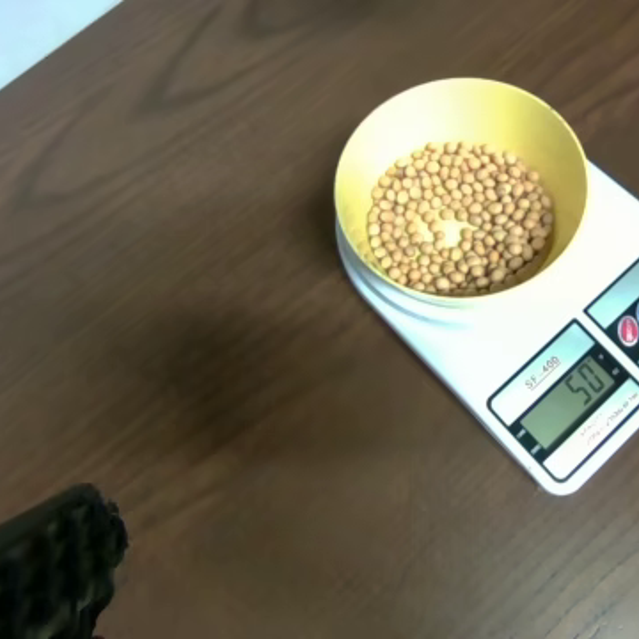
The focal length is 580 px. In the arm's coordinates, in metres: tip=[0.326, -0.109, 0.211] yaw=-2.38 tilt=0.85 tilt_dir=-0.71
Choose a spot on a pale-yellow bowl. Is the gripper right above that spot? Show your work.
Pale-yellow bowl: pixel (462, 109)
Spot straight below the gripper: (432, 544)
Error right in the image: about 0.021 m
Error up in the image: about 0.218 m
Image right, in the arm's axes = (cos(yaw), sin(yaw)) = (cos(-2.38), sin(-2.38)) = (-0.724, -0.690)
Image up, in the arm's axes = (-sin(yaw), cos(yaw)) = (0.690, -0.724)
Move = error right * image right + error up * image up = 0.021 * (-0.724, -0.690) + 0.218 * (0.690, -0.724) = (0.135, -0.172) m
Goal = tip + move = (0.326, -0.109) + (0.135, -0.172) = (0.461, -0.281) m
Length of the move = sqrt(0.135^2 + (-0.172)^2) = 0.219 m
Lined up (within 0.02 m)? 0.219 >= 0.02, so no
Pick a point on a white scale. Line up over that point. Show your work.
White scale: pixel (563, 366)
Spot straight below the gripper: (432, 544)
Error right in the image: about 0.070 m
Error up in the image: about 0.088 m
Image right, in the arm's axes = (cos(yaw), sin(yaw)) = (cos(-2.38), sin(-2.38)) = (-0.724, -0.690)
Image up, in the arm's axes = (-sin(yaw), cos(yaw)) = (0.690, -0.724)
Move = error right * image right + error up * image up = 0.070 * (-0.724, -0.690) + 0.088 * (0.690, -0.724) = (0.010, -0.112) m
Goal = tip + move = (0.326, -0.109) + (0.010, -0.112) = (0.336, -0.221) m
Length of the move = sqrt(0.010^2 + (-0.112)^2) = 0.112 m
Lined up already (within 0.02 m)? 0.112 >= 0.02, so no
